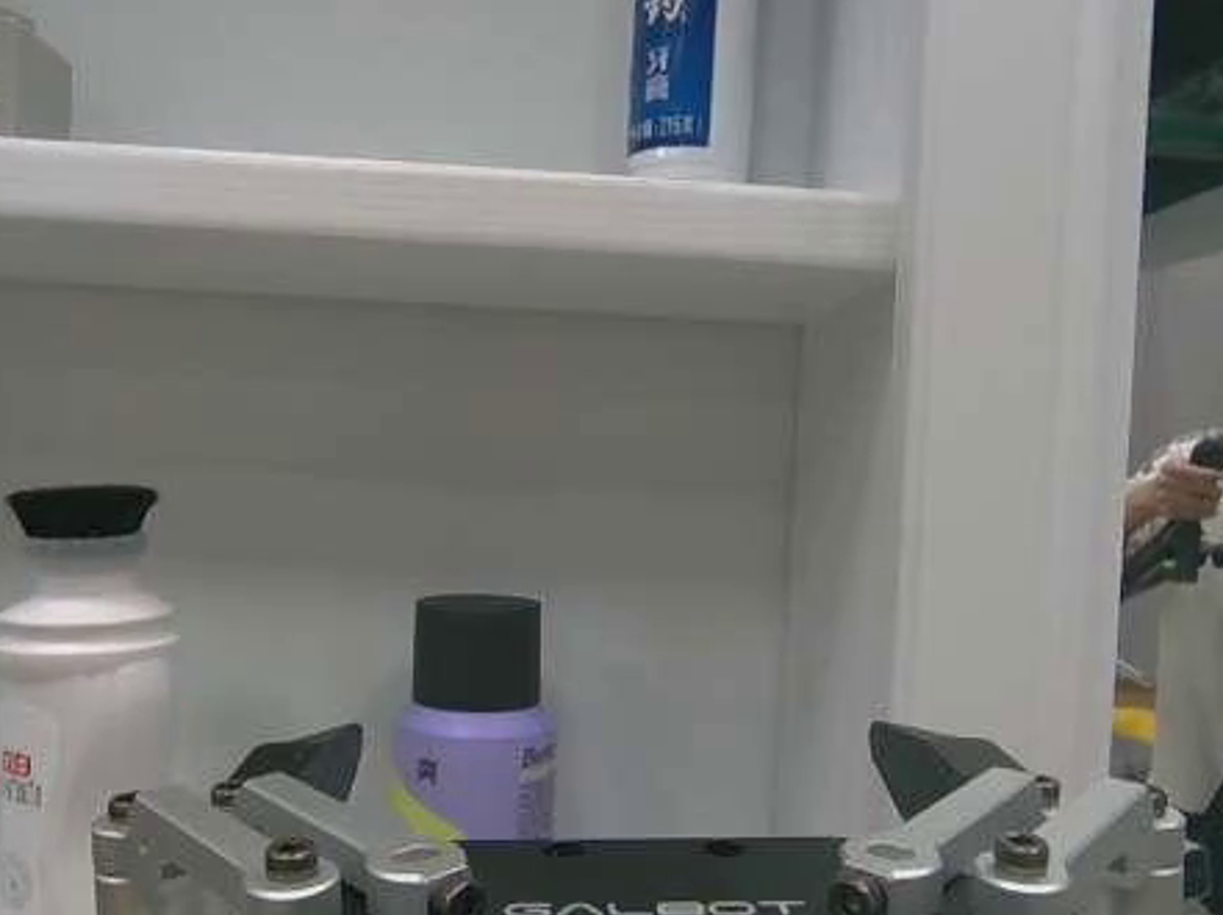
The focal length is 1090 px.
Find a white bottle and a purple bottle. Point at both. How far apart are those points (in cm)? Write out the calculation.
White bottle: at (79, 652), depth ≈ 24.3 cm
Purple bottle: at (475, 730), depth ≈ 27.3 cm
Gap across the image ≈ 9.0 cm
Depth gap = 27.3 - 24.3 = 3.0 cm
Straight-line distance = √(gap across the image² + depth gap²) = √(9.0² + 3.0²) = 9.5 cm
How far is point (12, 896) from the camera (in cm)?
24.5
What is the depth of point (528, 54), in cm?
31.3
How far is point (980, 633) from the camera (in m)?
0.222
